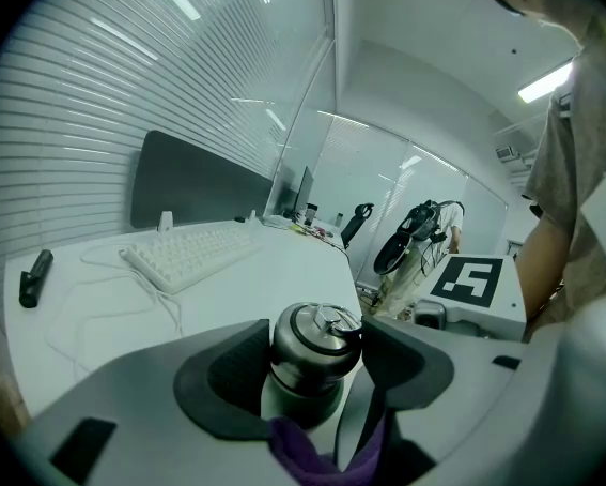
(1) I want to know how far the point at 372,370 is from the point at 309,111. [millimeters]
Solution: 1564 millimeters
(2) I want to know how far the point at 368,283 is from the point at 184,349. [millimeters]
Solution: 2607 millimeters
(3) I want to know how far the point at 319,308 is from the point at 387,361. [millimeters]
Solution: 55 millimeters
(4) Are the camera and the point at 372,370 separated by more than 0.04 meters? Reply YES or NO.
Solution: YES
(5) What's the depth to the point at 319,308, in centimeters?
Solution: 10.7 centimeters
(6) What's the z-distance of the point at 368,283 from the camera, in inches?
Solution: 93.0 inches
